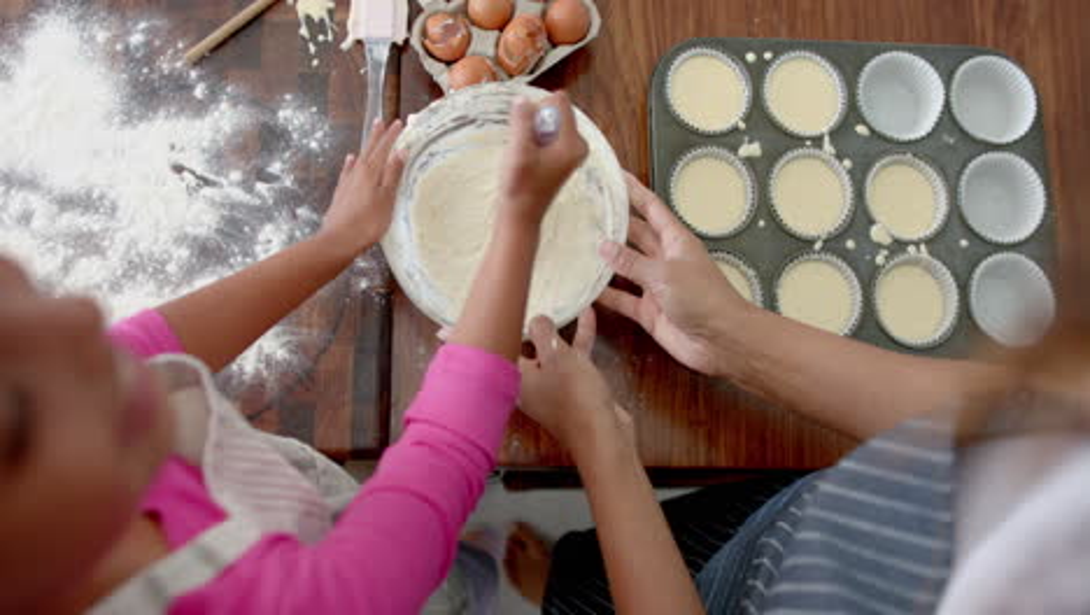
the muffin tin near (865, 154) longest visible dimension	0.342 metres.
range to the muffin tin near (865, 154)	0.808 metres.
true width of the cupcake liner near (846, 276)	0.069 metres.
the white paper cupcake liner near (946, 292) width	0.068 metres.
